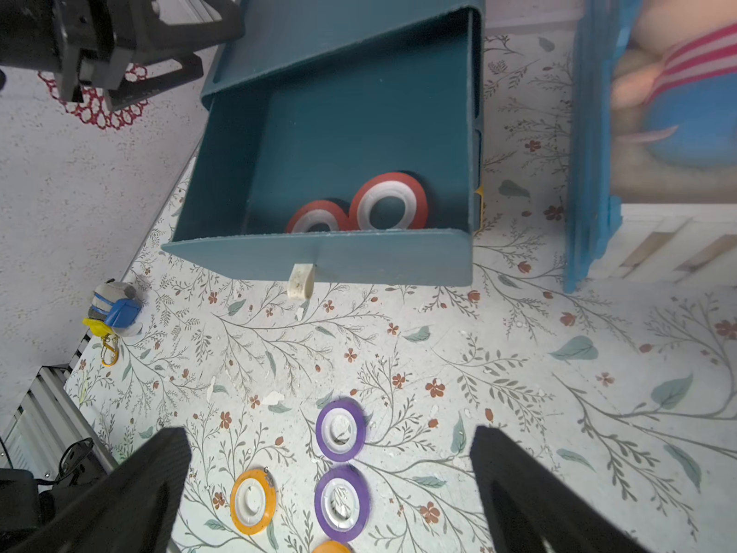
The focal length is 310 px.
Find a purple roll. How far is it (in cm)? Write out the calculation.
Position in the image: (340, 492)
Endpoints: (314, 505), (369, 502)
Size in pixels = √((369 - 314)² + (505 - 502)²) = 55 px
Actual size ≈ 5.5 cm
Depth = focal length × actual size / size in pixels = 310 × 5.5 / 55 = 31.0 cm
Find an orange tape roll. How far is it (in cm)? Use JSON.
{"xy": [251, 500], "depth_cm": 34.1}
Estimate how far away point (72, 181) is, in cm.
56.4
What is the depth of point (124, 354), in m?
0.51
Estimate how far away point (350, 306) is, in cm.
37.2
